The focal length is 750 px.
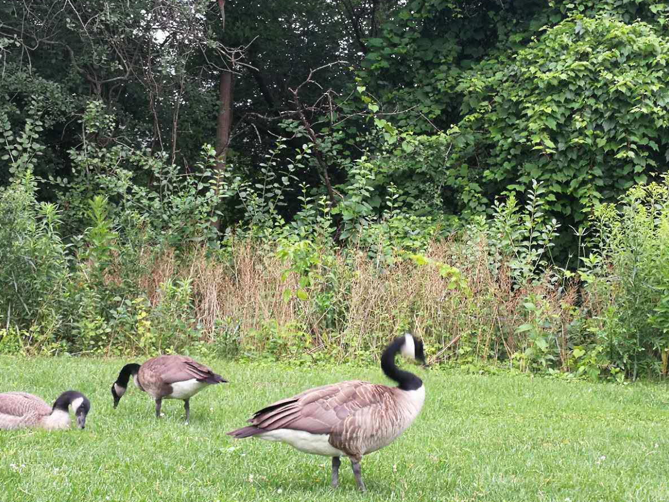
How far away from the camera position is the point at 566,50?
46.1 feet

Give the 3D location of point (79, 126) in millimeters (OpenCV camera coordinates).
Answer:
(-5738, -2806, 16757)

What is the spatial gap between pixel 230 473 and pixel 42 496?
4.16ft

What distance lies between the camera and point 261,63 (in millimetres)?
21054

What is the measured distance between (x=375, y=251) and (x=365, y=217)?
216 cm

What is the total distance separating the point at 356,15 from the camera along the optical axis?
21.5 meters

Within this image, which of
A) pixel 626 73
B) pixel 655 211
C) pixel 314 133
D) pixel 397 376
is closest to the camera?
pixel 397 376

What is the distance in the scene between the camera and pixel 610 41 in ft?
44.7

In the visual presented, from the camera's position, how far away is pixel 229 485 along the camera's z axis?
15.8 feet

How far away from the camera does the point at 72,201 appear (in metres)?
14.2

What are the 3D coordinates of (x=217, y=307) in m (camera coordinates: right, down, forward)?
(-1.78, 0.87, 11.45)

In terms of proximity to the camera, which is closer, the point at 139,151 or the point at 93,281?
the point at 93,281

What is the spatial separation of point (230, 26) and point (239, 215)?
5.02 meters

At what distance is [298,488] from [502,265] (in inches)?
278

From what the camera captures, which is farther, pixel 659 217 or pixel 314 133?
pixel 314 133

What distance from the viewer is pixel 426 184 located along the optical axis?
1541 centimetres

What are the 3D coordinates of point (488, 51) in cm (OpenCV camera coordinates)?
(344, -448, 1683)

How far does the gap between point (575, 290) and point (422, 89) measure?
721cm

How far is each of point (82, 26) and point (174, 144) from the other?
2786 millimetres

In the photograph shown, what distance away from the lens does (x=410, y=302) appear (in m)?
11.1

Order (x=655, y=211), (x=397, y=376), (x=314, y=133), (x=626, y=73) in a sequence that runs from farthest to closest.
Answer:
1. (x=314, y=133)
2. (x=626, y=73)
3. (x=655, y=211)
4. (x=397, y=376)

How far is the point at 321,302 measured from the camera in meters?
11.2
